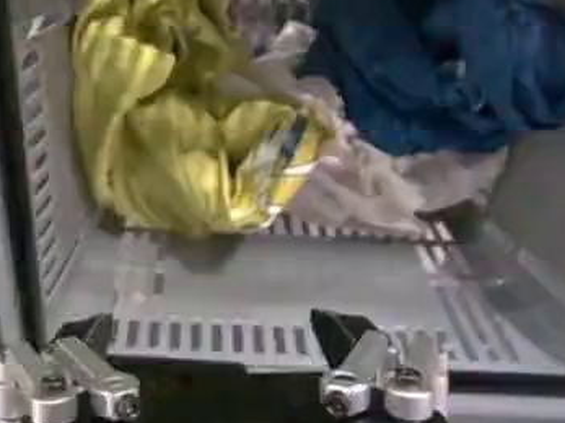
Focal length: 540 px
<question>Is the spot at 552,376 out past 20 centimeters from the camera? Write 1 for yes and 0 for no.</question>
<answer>1</answer>
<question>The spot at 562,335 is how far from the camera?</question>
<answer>47.8 centimeters</answer>
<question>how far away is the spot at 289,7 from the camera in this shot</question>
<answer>47.7 centimeters</answer>
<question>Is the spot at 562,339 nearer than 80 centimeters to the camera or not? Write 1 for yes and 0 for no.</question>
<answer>1</answer>
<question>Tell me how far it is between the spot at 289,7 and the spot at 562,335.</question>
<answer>35.6 centimeters</answer>
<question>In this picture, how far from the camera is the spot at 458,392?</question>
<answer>43.1 centimeters</answer>
